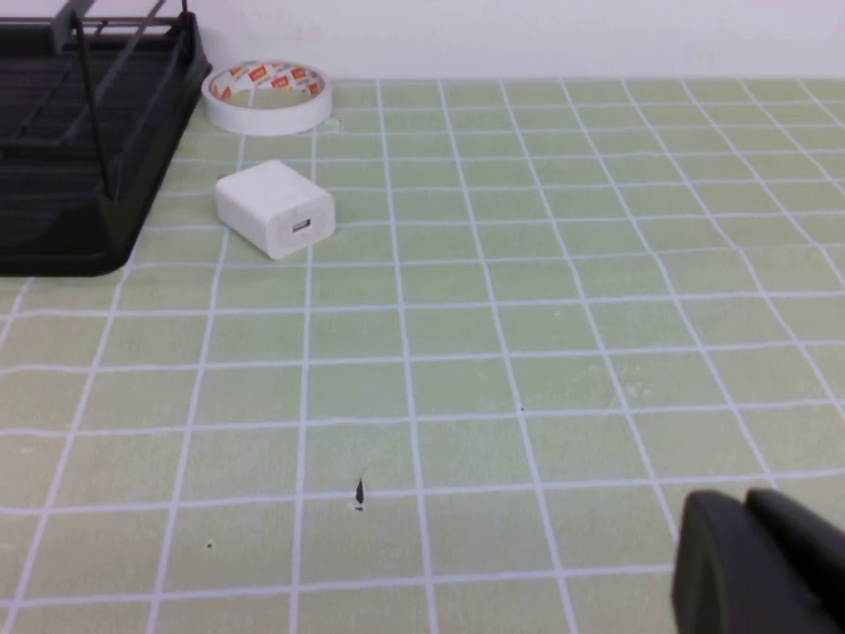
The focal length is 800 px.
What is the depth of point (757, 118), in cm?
61.3
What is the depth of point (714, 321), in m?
0.418
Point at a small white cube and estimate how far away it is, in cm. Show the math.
Position in the image: (268, 201)
Endpoints: (233, 174), (319, 240)
Size in pixels = sqrt((319 - 233)^2 + (240 - 174)^2) = 108 px
True size: about 6.3 cm
Depth = focal length * true size / size in pixels = 800 * 6.3 / 108 = 46.7 cm
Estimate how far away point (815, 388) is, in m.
0.380
